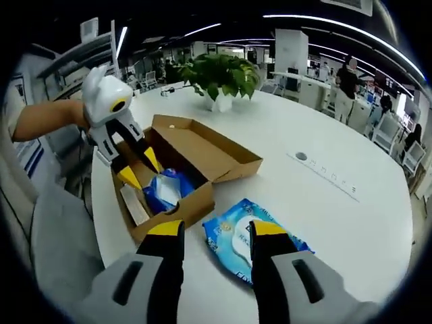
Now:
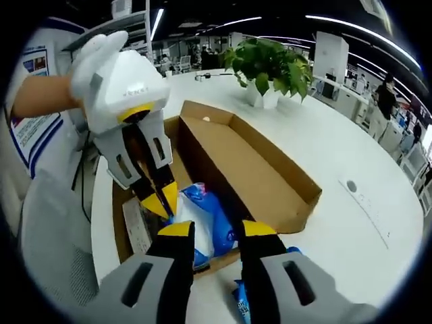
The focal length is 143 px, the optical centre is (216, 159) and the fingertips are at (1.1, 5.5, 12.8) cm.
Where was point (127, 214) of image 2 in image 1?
[125, 196]
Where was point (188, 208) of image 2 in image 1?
[165, 184]
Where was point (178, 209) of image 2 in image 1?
[158, 186]
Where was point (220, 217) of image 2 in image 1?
[187, 185]
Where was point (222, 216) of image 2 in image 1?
[188, 184]
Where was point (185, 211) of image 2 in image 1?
[163, 186]
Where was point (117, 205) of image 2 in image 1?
[117, 190]
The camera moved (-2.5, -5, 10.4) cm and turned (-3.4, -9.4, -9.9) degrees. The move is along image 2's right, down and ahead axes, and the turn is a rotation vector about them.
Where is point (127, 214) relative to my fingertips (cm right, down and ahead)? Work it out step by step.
Match in image 1: (125, 196)
Lens distortion: too large to triangulate
Estimated depth ≈ 15.9 cm
Right of the camera ≈ -12.4 cm
Down from the camera ≈ 7.6 cm
Offset = (right, down, depth) - fingertips = (-12.4, 7.6, 15.9) - (1.1, 5.5, 12.8) = (-13.5, 2.1, 3.1) cm
Between the fingers? no
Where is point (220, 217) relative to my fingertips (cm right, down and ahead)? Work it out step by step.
Match in image 1: (187, 185)
Lens distortion: too large to triangulate
Estimated depth ≈ 17.4 cm
Right of the camera ≈ 0.5 cm
Down from the camera ≈ 7.5 cm
Offset = (right, down, depth) - fingertips = (0.5, 7.5, 17.4) - (1.1, 5.5, 12.8) = (-0.6, 2.0, 4.6) cm
Between the fingers? no
